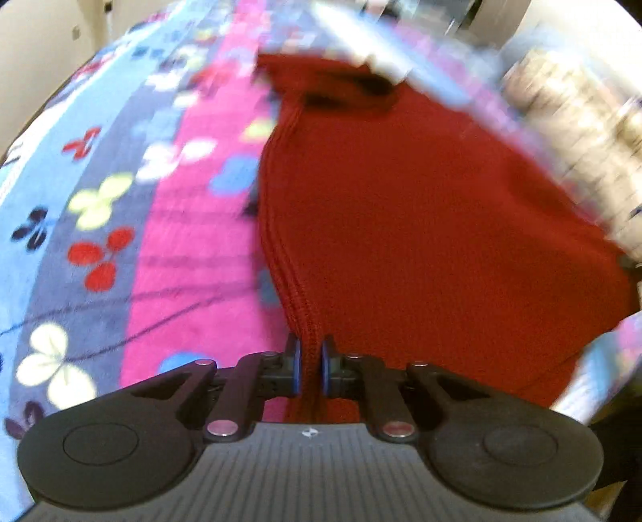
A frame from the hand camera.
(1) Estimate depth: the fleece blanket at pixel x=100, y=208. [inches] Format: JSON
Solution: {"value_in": 8.5}
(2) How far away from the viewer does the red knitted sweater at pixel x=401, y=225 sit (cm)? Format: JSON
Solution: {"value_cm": 24.4}
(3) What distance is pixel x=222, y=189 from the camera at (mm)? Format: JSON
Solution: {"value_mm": 259}
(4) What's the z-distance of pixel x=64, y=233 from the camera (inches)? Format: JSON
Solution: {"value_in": 7.6}
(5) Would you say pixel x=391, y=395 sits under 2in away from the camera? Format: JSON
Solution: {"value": false}
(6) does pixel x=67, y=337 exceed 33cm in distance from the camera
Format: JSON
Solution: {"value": false}
